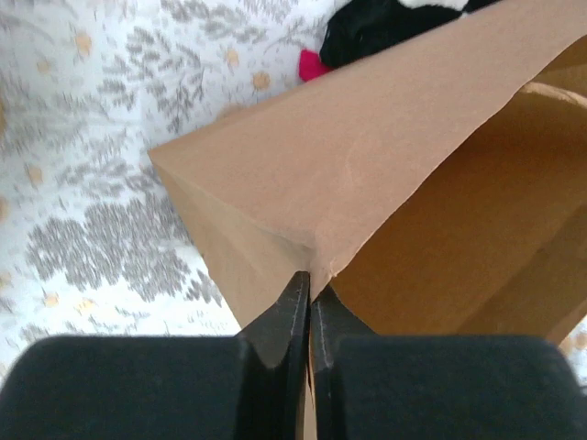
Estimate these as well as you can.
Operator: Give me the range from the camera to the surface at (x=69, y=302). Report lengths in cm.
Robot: 38.4 centimetres
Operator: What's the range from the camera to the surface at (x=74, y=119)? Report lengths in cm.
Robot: 38.3 centimetres
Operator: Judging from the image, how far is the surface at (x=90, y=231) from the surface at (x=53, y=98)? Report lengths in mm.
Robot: 127 millimetres
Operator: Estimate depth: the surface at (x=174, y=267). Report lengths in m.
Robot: 0.410 metres
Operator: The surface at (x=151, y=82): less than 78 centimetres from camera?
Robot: Yes
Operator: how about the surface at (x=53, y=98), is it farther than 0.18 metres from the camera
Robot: Yes
